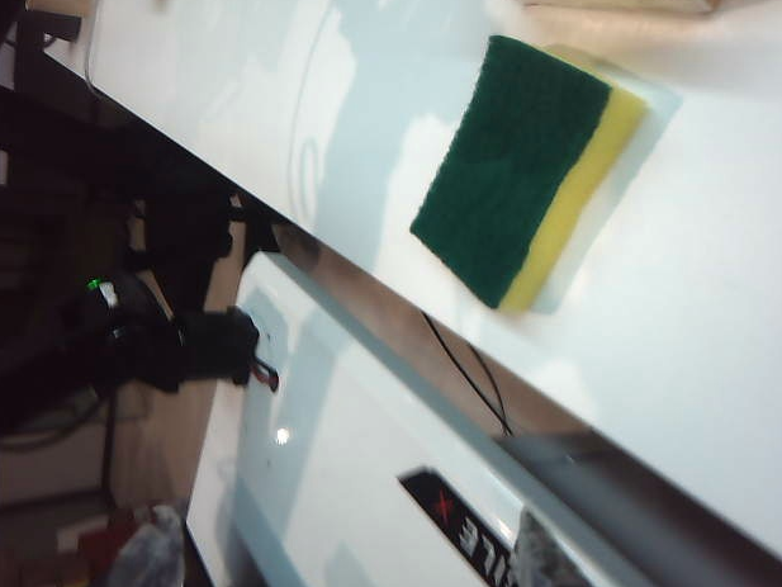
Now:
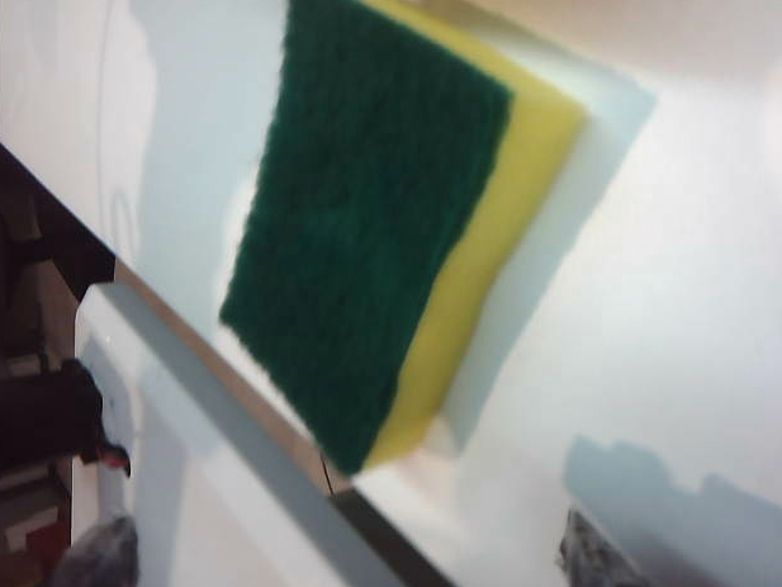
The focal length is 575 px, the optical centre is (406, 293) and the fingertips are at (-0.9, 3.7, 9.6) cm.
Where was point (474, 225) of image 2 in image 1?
[584, 156]
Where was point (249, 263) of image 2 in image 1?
[435, 194]
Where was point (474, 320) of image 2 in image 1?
[574, 223]
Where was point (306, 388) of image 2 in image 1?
[469, 262]
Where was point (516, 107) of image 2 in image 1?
[613, 94]
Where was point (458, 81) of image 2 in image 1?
[583, 82]
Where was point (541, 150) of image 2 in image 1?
[624, 119]
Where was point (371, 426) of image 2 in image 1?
[510, 274]
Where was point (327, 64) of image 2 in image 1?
[508, 76]
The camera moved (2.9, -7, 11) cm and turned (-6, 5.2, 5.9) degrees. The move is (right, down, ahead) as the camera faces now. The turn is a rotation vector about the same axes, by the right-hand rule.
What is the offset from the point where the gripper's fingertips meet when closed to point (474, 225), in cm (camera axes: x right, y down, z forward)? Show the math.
Same point in image 1: (584, 156)
Lens distortion: small
With the camera's turn undone = (584, 156) rotated by (6, -5.2, -5.9) degrees = (515, 79)
Parallax in y = 79 - 225 = -146 px
Pixels from centre = 79 - 293 = -214 px
Depth = (focal length * move down - pixels from centre * move ahead) / parallax = (575 * (-7) - (-214) * 11) / (-146) = (-4025 - (-2354)) / (-146) = -1671 / (-146) = 11.4 cm
Right of the camera = (x - centre x) * depth / focal length = (474 - 406) * 11.4 / 575 = 1.3 cm
Down from the camera = (y - centre y) * depth / focal length = (225 - 293) * 11.4 / 575 = -1.3 cm
Offset = (right, down, depth) - fingertips = (1.3, -1.3, 11.4) - (-0.9, 3.7, 9.6) = (2.2, -5.0, 1.8) cm
Would closing now pinch that exact spot? no
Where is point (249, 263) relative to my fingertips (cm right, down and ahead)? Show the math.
Same point in image 1: (435, 194)
Lens distortion: small
With the camera's turn undone = (435, 194) rotated by (6, -5.2, -5.9) degrees = (369, 131)
Parallax in y = 131 - 263 = -132 px
Pixels from centre = 131 - 293 = -162 px
Depth = (focal length * move down - pixels from centre * move ahead) / parallax = (575 * (-7) - (-162) * 11) / (-132) = (-4025 - (-1782)) / (-132) = -2243 / (-132) = 17.0 cm
Right of the camera = (x - centre x) * depth / focal length = (249 - 406) * 17.0 / 575 = -4.6 cm
Down from the camera = (y - centre y) * depth / focal length = (263 - 293) * 17.0 / 575 = -0.9 cm
Offset = (right, down, depth) - fingertips = (-4.6, -0.9, 17.0) - (-0.9, 3.7, 9.6) = (-3.7, -4.6, 7.4) cm
Would closing now pinch that exact spot? no
